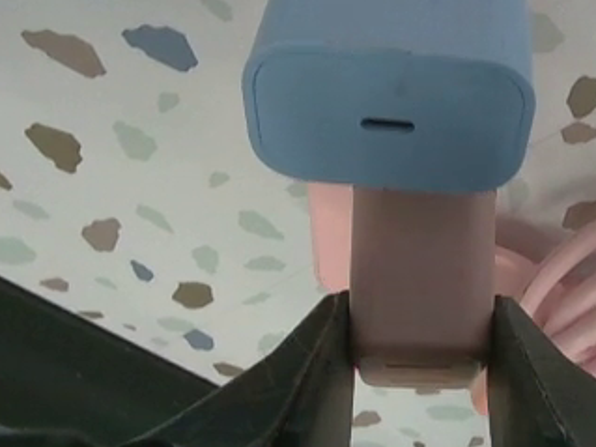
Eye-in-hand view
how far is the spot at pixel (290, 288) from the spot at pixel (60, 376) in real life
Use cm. About 13.0 cm.
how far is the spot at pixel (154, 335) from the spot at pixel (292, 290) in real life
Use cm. About 7.1 cm.
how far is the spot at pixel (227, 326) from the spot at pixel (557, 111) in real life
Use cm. About 16.2 cm.
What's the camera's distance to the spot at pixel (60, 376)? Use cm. About 34.2 cm.
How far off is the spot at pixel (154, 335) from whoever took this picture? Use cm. About 31.0 cm.
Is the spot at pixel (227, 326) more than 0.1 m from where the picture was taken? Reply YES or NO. YES.
